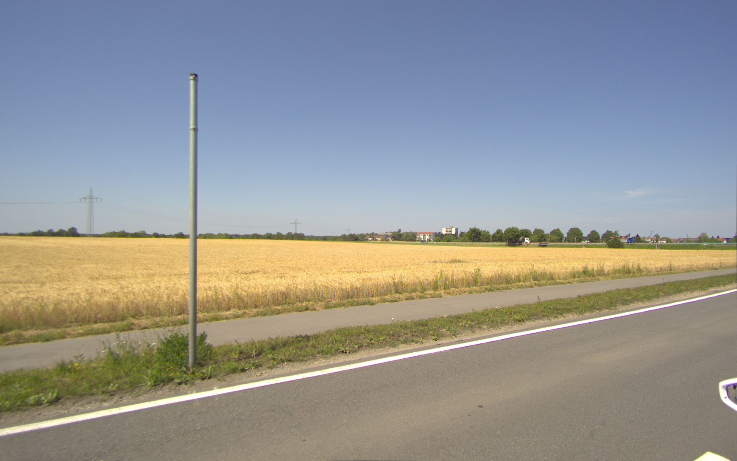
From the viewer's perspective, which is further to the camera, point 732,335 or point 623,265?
point 623,265

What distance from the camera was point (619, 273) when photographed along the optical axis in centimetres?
2226

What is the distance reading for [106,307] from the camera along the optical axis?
9495 mm

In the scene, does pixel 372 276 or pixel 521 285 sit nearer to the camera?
pixel 372 276

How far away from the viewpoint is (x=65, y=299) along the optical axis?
910cm

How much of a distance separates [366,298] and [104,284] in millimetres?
7454

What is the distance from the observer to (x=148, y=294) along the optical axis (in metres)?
10.1

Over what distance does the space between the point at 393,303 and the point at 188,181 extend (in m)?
8.41

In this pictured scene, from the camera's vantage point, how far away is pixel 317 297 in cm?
1240

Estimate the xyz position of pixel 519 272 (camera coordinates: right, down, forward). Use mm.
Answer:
(7331, 1859, 18653)

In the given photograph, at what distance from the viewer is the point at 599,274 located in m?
20.9

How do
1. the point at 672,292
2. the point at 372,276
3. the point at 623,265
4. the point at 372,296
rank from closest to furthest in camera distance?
the point at 672,292 < the point at 372,296 < the point at 372,276 < the point at 623,265

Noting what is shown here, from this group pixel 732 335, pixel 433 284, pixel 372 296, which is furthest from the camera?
pixel 433 284

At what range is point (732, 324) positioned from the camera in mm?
6454

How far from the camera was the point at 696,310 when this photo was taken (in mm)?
7592

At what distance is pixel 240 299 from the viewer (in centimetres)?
1148

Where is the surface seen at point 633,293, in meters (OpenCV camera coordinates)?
(6.51, 1.43, 9.37)

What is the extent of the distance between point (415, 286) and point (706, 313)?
29.0 feet

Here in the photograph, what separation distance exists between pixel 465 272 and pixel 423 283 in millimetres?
2443

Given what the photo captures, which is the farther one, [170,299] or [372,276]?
[372,276]

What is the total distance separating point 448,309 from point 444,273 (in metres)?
5.66

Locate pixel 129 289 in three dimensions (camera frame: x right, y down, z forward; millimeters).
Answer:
(-6488, 1447, 10158)

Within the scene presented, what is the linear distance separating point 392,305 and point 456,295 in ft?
10.7
